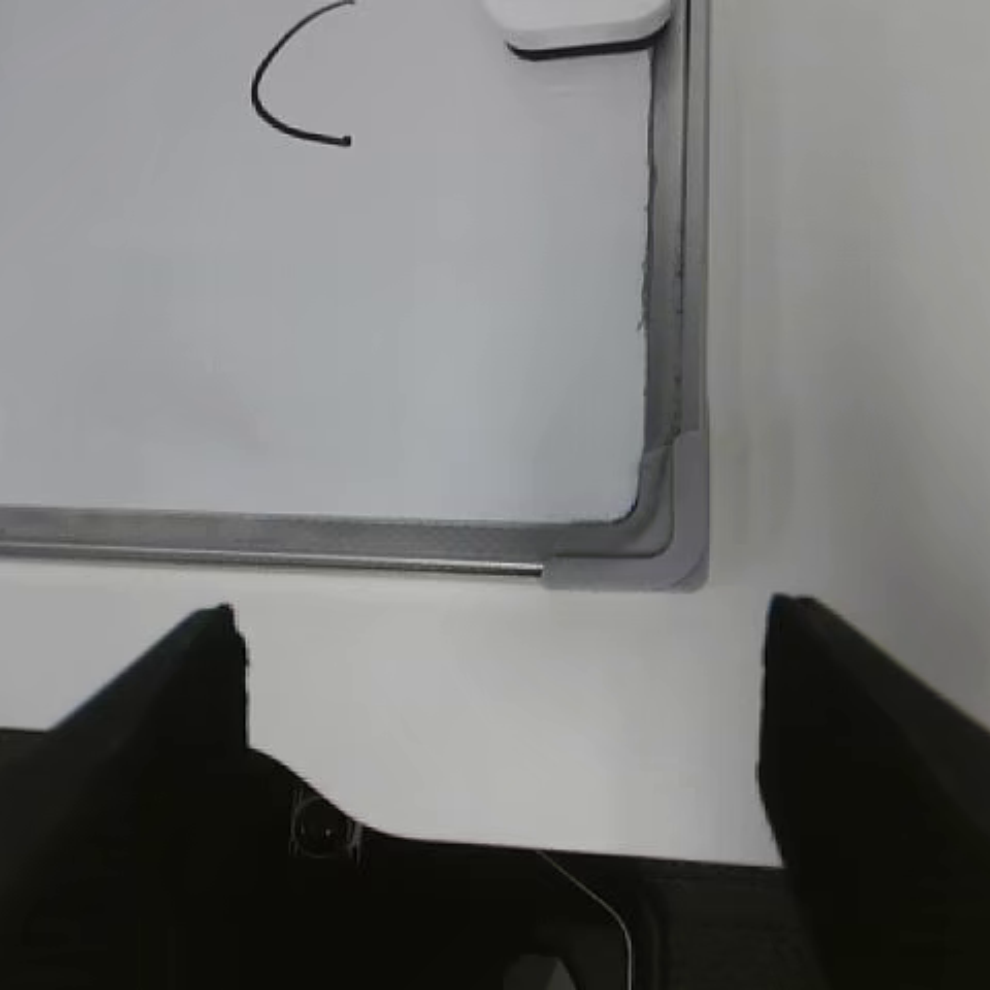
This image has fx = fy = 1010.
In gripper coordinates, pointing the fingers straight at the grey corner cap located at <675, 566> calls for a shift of 5 cm right and 8 cm down.
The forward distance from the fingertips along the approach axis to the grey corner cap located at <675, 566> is 15 cm.
